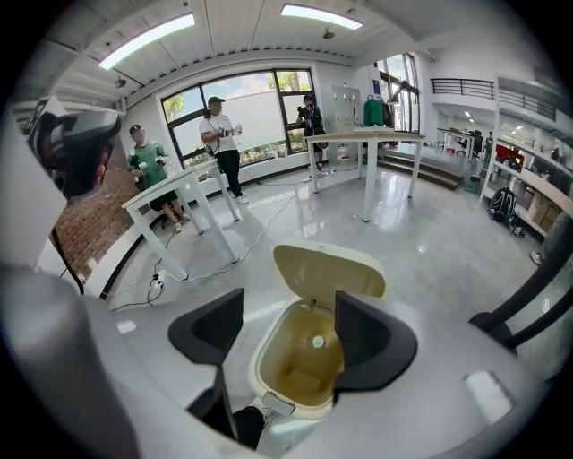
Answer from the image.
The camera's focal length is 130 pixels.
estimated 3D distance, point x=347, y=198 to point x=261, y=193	1.42 metres
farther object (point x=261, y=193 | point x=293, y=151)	point x=293, y=151
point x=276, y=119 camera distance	2.67 metres
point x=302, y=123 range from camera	2.80 metres
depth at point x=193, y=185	0.65 metres
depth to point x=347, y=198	1.55 metres
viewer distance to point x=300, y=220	1.34 metres
